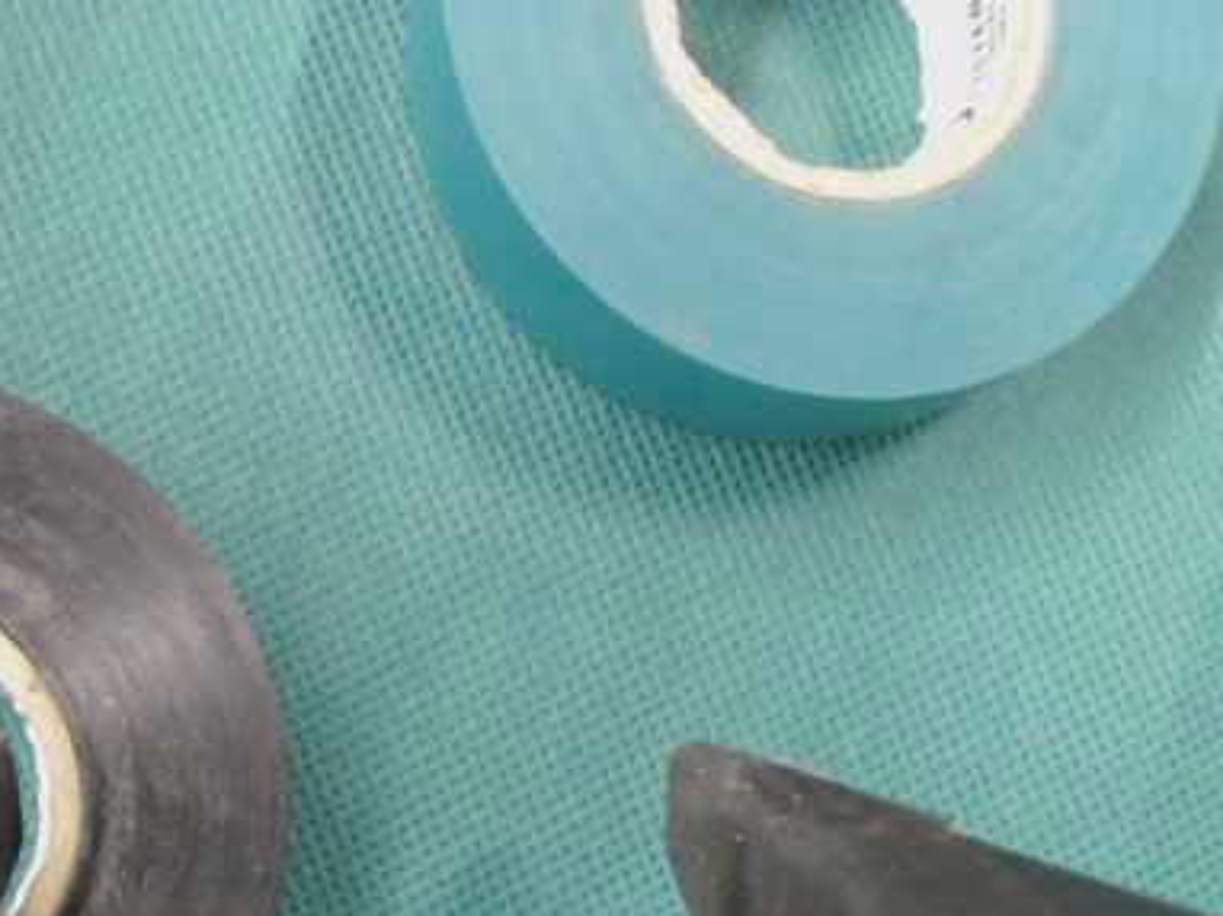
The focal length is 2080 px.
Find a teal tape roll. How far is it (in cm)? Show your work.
Position in the image: (769, 325)
Edge pixels: (430, 180), (1202, 180)
Apparent size = 1202 - 430 = 772 px
Physical size: about 6.6 cm
Depth = focal length * physical size / apparent size = 2080 * 6.6 / 772 = 17.8 cm
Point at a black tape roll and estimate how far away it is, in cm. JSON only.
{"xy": [145, 725], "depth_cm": 16.3}
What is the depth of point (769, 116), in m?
0.190
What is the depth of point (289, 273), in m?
0.185
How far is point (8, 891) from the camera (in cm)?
16.1
